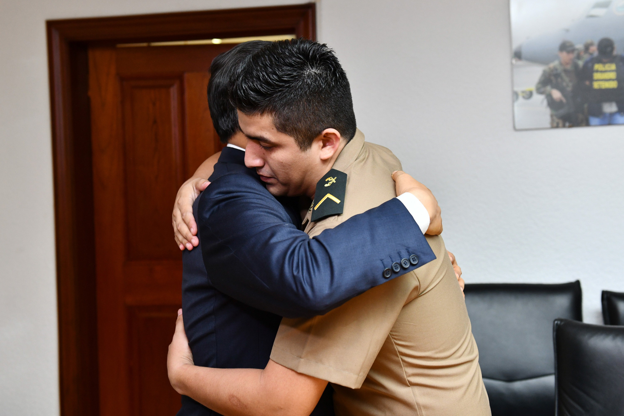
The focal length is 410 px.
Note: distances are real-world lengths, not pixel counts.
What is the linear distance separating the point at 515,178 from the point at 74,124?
217 cm

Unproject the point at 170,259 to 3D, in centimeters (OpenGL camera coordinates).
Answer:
(-75, -27, -216)

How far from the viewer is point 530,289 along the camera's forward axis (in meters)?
1.74

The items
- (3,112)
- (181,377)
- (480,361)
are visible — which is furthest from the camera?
(3,112)

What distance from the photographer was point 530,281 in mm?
1900

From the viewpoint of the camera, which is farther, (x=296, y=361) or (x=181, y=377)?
(x=181, y=377)

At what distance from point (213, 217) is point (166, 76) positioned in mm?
1634

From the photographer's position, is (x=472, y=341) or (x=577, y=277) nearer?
(x=472, y=341)

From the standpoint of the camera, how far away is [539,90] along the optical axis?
1.81m

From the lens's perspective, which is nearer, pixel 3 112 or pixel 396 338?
pixel 396 338

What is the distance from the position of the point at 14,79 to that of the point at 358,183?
2.08 metres

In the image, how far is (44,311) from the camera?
2.08 metres

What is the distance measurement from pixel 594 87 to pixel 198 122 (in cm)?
186

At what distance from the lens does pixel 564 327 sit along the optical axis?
1.35m

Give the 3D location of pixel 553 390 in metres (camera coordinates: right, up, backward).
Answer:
(0.97, -0.73, -1.64)

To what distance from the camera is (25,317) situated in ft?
6.84

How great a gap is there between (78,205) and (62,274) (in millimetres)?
353

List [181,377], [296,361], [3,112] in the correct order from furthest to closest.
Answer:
[3,112]
[181,377]
[296,361]

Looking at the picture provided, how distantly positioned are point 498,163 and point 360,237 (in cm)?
146

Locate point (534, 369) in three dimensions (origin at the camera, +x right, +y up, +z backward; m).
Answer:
(0.90, -0.65, -1.66)

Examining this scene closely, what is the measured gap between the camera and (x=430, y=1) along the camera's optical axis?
1.86 meters

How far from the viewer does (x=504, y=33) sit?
1.84m

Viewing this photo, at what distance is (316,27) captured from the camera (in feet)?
6.33
